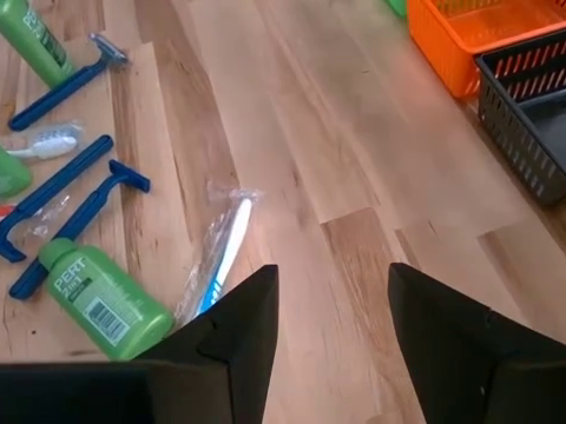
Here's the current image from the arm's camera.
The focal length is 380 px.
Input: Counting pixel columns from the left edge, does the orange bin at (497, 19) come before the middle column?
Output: no
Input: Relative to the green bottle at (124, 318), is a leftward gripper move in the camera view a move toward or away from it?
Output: toward
